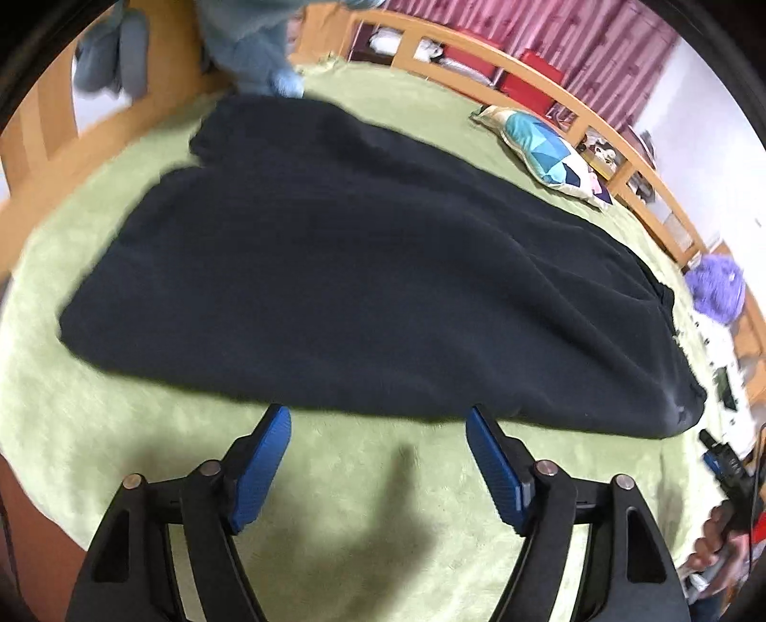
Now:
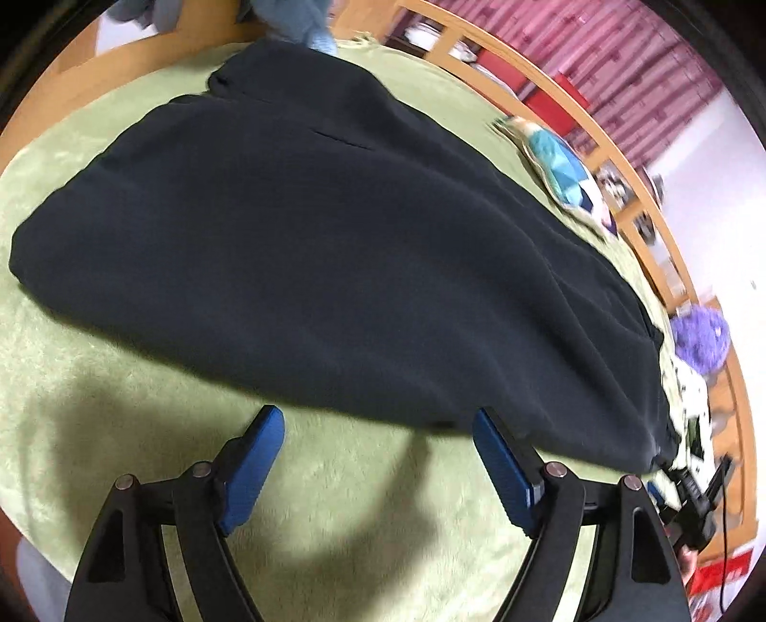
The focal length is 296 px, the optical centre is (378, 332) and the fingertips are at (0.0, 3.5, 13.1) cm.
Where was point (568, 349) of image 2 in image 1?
[563, 331]
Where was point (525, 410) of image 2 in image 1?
[523, 395]
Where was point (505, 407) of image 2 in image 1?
[500, 396]
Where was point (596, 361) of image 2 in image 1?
[596, 337]
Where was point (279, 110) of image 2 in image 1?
[262, 162]
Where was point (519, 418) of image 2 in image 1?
[517, 403]
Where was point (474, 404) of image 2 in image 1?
[469, 397]
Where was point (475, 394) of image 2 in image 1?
[469, 388]
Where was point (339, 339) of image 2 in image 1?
[340, 357]
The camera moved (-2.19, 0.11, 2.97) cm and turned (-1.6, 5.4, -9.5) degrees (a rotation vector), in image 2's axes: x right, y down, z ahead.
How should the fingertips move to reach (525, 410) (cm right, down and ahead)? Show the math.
Same point in image 1: (523, 395)
Lens distortion: too large to triangulate
Depth ≈ 16.7 cm
Right of the camera ≈ 9.4 cm
Down from the camera ≈ 5.0 cm
From the fingertips = (right, down, depth) - fingertips = (9.4, 5.0, 16.7) - (0.0, 3.5, 13.1) = (9.4, 1.5, 3.6) cm
Would the fingertips close on that exact spot? no
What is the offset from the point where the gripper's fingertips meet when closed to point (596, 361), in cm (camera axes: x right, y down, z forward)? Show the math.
Same point in image 1: (596, 337)
Lens distortion: too large to triangulate
Depth ≈ 23.1 cm
Right of the camera ≈ 21.4 cm
Down from the camera ≈ 2.9 cm
From the fingertips = (right, down, depth) - fingertips = (21.4, 2.9, 23.1) - (0.0, 3.5, 13.1) = (21.4, -0.6, 10.0) cm
Would the fingertips close on that exact spot? no
